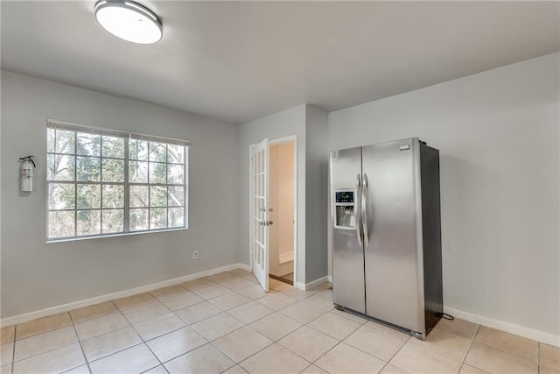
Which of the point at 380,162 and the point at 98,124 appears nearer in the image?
the point at 380,162

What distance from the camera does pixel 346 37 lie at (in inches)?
77.3

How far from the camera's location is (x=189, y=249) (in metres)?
3.84

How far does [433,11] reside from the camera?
1693mm

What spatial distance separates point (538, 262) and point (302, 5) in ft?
9.39

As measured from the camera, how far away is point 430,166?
99.2 inches

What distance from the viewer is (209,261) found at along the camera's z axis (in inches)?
161

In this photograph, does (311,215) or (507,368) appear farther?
(311,215)

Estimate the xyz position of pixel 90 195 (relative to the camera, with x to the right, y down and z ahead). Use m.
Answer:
(-2.24, 0.10, 3.03)

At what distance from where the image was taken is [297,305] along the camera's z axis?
296 cm

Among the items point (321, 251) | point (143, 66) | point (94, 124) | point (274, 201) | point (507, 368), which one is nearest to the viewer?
point (507, 368)

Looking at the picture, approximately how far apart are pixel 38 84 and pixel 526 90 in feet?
15.7

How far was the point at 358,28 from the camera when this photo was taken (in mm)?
1860

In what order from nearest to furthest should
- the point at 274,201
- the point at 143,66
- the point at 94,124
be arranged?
the point at 143,66
the point at 94,124
the point at 274,201

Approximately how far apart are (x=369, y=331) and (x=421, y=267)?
775 mm

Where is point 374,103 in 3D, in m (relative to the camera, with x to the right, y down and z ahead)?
(1.23, -1.07, 3.31)

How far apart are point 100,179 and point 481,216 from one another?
4213 mm

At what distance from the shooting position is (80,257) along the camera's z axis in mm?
2898

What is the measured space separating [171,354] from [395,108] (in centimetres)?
342

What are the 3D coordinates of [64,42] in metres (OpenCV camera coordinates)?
(-1.71, -1.15, 2.03)

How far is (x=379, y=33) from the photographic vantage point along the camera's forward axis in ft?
6.30

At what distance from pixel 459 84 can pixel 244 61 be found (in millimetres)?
2218

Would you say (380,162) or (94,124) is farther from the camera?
(94,124)
